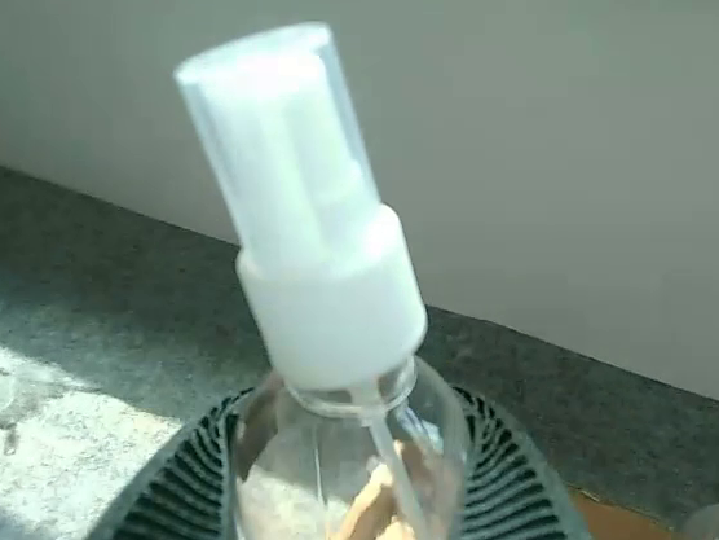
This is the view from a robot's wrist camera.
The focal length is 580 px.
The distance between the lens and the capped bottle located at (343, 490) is 4 inches.
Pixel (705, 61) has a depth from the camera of 10 inches.
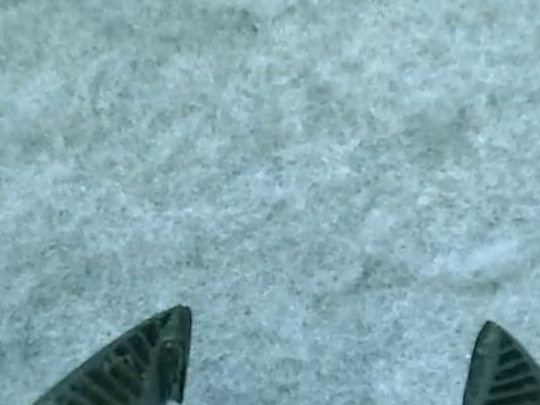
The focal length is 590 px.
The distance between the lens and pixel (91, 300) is 5 inches.
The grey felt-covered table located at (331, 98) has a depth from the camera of 6 inches.
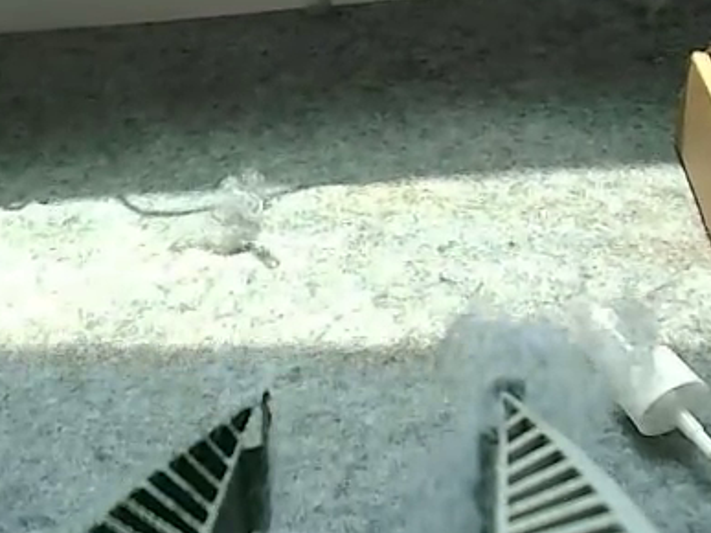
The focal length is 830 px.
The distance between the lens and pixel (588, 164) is 14 inches.
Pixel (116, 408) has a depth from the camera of 11 inches.
